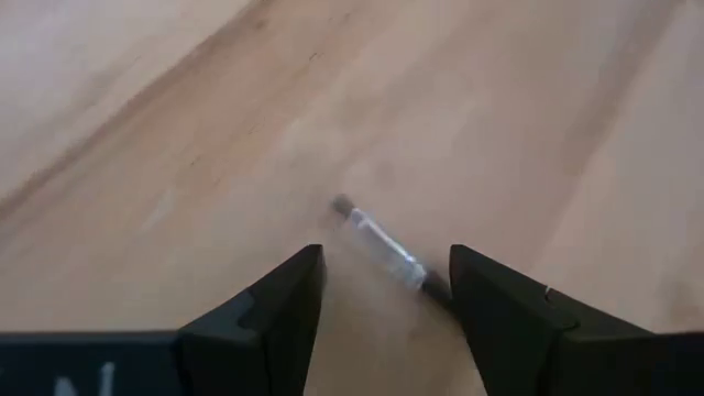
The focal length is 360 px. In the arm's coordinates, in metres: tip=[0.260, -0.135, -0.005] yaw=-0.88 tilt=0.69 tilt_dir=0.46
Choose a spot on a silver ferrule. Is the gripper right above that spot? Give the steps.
Silver ferrule: at (380, 242)
Spot straight below the gripper: (382, 266)
Error right in the image ≈ -0.001 m
Error up in the image ≈ 0.008 m
Image right, in the arm's axes = (cos(yaw), sin(yaw)) = (cos(-0.88), sin(-0.88)) = (0.637, -0.771)
Image up, in the arm's axes = (-sin(yaw), cos(yaw)) = (0.771, 0.637)
Move = error right × image right + error up × image up = -0.001 × (0.637, -0.771) + 0.008 × (0.771, 0.637) = (0.006, 0.006) m
Goal = tip + move = (0.260, -0.135) + (0.006, 0.006) = (0.266, -0.129) m
Distance to move = √(0.006² + 0.006²) = 0.008 m
Lined up (within 0.02 m)? 0.008 < 0.02, so yes
